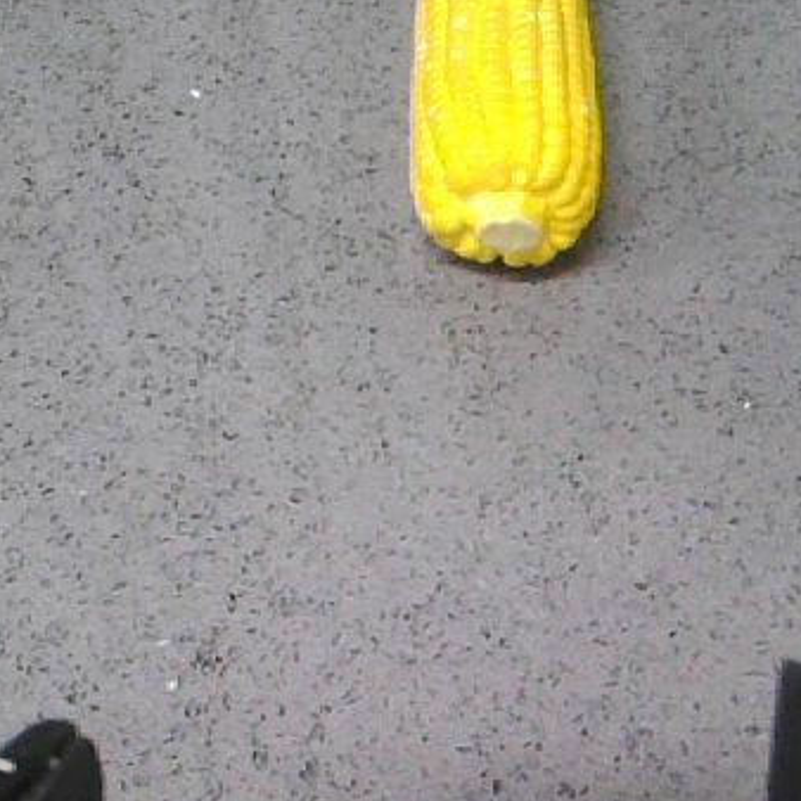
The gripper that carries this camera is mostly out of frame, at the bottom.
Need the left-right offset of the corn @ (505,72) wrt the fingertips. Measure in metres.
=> 0.017 m right
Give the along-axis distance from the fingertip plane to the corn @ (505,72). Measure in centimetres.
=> about 22.5 cm
